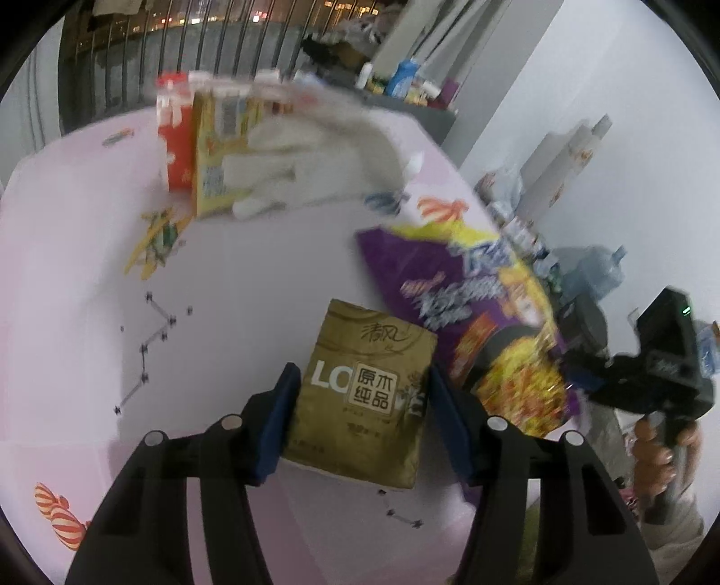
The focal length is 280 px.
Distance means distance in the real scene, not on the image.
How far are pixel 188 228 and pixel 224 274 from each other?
0.190 feet

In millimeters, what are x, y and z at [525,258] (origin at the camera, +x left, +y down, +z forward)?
(-862, -230, 1255)

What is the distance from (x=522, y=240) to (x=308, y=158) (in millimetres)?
1381

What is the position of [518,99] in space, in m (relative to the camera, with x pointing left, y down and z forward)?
(-0.780, -1.001, 0.926)

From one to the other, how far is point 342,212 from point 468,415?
0.702ft

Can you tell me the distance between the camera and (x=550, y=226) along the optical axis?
137.1 cm

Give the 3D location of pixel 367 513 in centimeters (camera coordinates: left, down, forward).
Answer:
(-0.4, 11.9, 12.4)

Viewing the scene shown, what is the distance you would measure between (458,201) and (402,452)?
13.26 inches

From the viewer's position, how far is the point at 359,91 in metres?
0.81

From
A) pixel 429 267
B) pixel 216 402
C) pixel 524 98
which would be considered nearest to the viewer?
pixel 216 402

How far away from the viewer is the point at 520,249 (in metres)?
1.24

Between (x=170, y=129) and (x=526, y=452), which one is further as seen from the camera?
(x=170, y=129)

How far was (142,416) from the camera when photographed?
111mm

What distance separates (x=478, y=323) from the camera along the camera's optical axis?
173 mm

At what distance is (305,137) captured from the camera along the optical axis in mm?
175

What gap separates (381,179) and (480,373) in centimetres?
19.0

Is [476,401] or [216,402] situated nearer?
[476,401]

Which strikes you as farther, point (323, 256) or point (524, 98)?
point (524, 98)

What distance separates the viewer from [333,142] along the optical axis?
19.3 cm

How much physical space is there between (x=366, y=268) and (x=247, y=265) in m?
0.09

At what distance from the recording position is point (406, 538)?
0.12 metres

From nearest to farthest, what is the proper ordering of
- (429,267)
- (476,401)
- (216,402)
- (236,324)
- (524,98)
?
(476,401) < (216,402) < (236,324) < (429,267) < (524,98)

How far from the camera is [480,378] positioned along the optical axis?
0.526 feet
